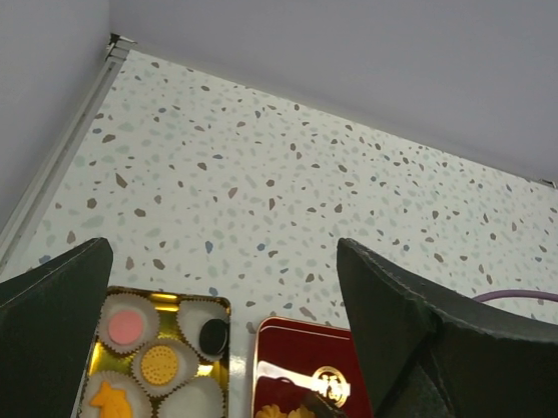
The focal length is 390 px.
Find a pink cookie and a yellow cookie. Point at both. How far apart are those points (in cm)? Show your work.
Pink cookie: at (124, 325), depth ≈ 49.9 cm
Yellow cookie: at (160, 365), depth ≈ 49.4 cm
Difference across the image ≈ 6.8 cm
Depth difference = 49.9 - 49.4 = 0.5 cm
Straight-line distance = √(difference across the image² + depth difference²) = √(6.8² + 0.5²) = 6.8 cm
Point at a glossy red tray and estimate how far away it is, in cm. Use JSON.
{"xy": [303, 357], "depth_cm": 57.0}
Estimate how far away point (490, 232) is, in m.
0.830
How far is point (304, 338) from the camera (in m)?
0.585
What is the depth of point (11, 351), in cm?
8.2
